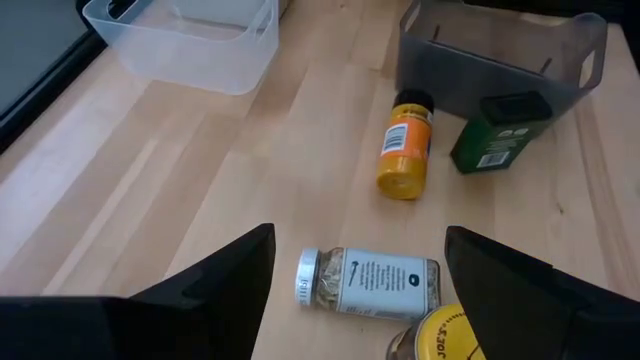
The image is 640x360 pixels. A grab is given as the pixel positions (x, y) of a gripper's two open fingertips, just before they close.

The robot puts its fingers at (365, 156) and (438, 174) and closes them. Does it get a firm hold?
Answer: Yes

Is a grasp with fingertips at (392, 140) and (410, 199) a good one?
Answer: No

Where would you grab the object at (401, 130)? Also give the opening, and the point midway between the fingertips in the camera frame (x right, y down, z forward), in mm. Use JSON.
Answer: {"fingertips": [[373, 139], [435, 151]], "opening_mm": 66, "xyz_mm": [86, -40, 342]}

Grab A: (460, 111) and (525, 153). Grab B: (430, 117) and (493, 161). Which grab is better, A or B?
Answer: A

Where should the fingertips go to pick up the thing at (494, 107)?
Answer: [[457, 118], [550, 140]]

